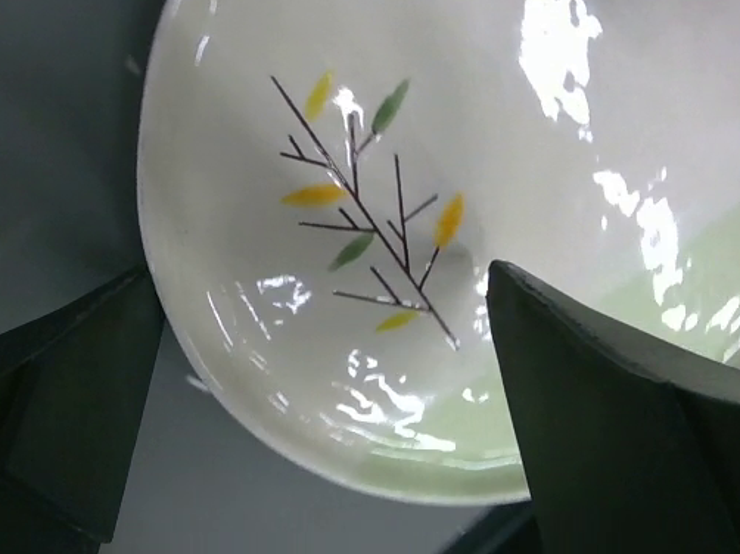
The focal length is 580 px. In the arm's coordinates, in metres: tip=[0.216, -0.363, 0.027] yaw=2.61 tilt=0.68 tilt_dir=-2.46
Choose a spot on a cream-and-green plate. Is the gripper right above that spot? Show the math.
Cream-and-green plate: at (437, 62)
Where the gripper would land: (325, 276)
Gap right in the image ≈ 0.026 m
Gap up in the image ≈ 0.054 m
Image right, in the arm's axes = (cos(yaw), sin(yaw)) = (cos(2.61), sin(2.61)) = (-0.862, 0.507)
Image up, in the arm's axes = (-sin(yaw), cos(yaw)) = (-0.507, -0.862)
Move = gap right · image right + gap up · image up = 0.026 · (-0.862, 0.507) + 0.054 · (-0.507, -0.862) = (-0.050, -0.033) m
Goal = tip + move = (0.216, -0.363) + (-0.050, -0.033) = (0.166, -0.396) m
Length of the move = √((-0.050)² + (-0.033)²) = 0.060 m
Lined up (within 0.02 m)? 0.060 ≥ 0.02, so no
